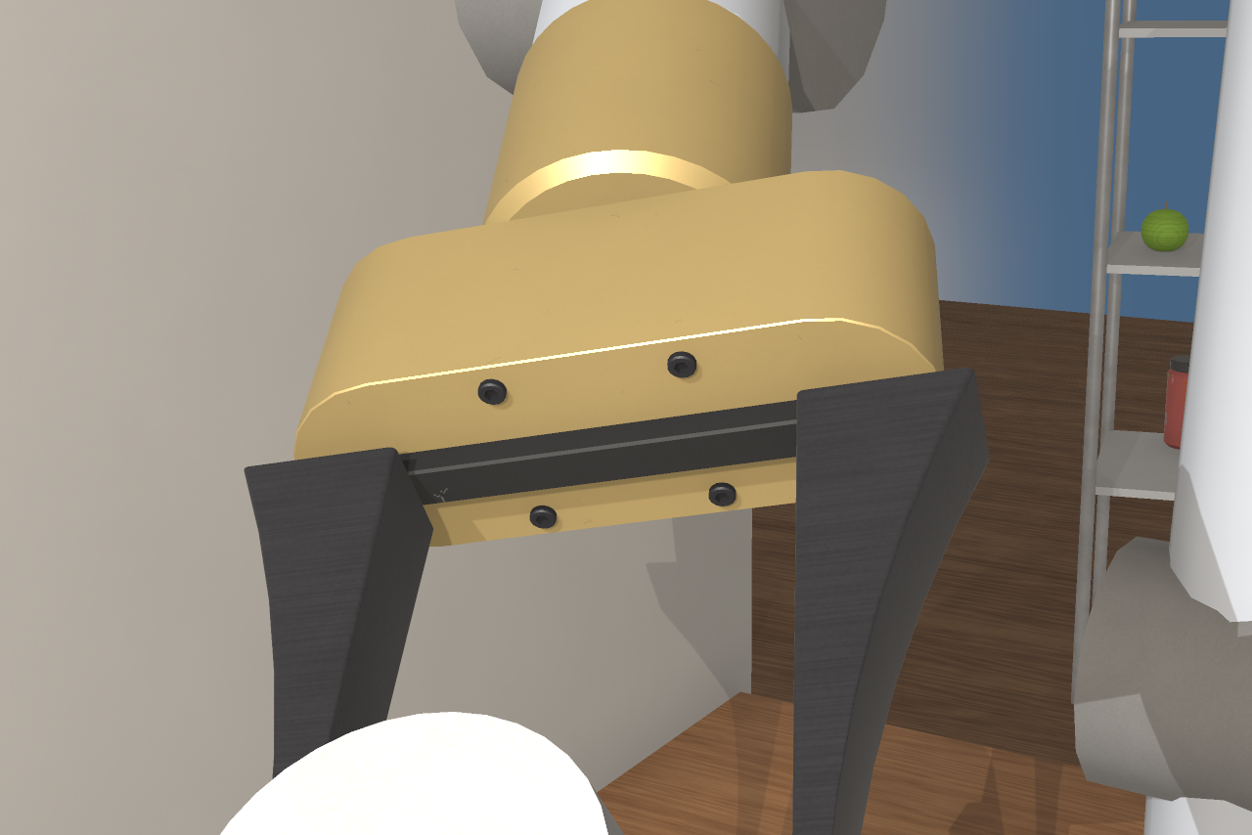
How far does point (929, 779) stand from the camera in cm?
82.2

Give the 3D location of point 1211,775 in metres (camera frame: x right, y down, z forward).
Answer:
(0.164, 0.100, 0.504)

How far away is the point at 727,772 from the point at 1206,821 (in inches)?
13.47

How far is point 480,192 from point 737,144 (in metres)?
0.350

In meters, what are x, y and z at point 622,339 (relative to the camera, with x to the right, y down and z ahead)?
(-0.001, -0.013, 0.306)

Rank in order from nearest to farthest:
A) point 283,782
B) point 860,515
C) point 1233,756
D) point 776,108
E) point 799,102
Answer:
1. point 283,782
2. point 860,515
3. point 776,108
4. point 799,102
5. point 1233,756

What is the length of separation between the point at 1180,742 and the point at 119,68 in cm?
36.2

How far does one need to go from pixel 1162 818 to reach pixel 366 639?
1.055ft

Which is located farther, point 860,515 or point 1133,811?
point 1133,811

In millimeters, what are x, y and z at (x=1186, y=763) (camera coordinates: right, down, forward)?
(158, 97, 507)

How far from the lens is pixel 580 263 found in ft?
1.069

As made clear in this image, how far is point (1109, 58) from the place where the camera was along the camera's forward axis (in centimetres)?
227.3

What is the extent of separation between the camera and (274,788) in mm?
212

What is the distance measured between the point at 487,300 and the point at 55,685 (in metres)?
0.276

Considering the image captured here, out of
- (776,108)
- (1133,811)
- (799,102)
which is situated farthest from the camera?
(1133,811)

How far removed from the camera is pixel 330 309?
62.2 cm

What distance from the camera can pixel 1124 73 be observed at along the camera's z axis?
8.447 feet

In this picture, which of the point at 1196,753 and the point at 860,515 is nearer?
the point at 860,515

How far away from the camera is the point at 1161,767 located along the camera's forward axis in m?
0.512

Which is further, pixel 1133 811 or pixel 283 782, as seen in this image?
pixel 1133 811

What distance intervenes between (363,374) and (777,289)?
2.93 inches

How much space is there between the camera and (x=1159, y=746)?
0.510 meters

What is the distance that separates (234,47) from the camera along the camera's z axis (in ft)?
1.865
